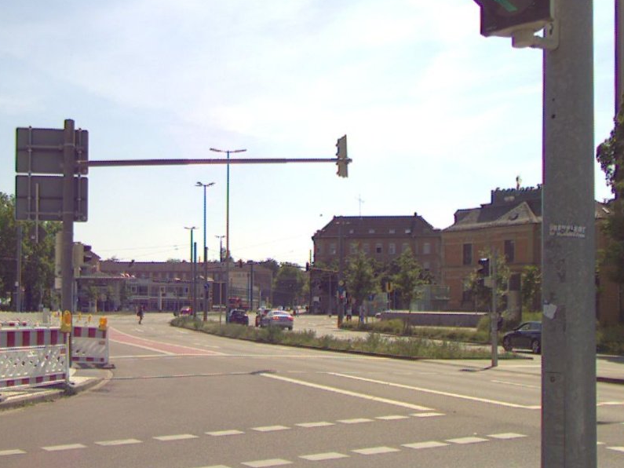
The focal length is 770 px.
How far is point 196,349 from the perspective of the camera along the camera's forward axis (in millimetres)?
24920

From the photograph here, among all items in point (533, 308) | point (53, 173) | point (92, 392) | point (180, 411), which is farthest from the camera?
point (53, 173)

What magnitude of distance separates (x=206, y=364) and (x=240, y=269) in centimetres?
5774

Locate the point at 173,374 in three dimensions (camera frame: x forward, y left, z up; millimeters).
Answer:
(16251, 2962, -2890)

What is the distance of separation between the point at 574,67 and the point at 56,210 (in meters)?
17.9

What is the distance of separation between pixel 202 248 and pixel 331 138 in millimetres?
53903

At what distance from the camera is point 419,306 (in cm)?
8069

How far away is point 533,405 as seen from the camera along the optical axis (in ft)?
11.0

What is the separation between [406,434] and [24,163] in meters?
13.9

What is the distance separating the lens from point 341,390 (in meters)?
13.5

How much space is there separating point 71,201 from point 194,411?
35.5 ft

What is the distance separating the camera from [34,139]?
64.0 ft

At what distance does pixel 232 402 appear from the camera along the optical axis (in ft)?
37.8

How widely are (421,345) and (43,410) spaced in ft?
64.1

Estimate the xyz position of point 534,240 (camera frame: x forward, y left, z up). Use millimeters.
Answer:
(3312, -862, -33)

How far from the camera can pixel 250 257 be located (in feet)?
252

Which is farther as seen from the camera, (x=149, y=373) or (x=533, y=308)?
(x=149, y=373)

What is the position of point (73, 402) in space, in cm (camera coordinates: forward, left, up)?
(1145, 368, -251)

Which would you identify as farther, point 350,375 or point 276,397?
point 350,375

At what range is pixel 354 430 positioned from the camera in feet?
30.4

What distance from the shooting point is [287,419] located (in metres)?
9.88

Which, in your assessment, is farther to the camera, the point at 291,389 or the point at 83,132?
the point at 83,132

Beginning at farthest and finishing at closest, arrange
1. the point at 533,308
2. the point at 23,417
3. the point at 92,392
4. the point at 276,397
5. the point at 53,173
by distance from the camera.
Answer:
the point at 53,173, the point at 92,392, the point at 276,397, the point at 23,417, the point at 533,308
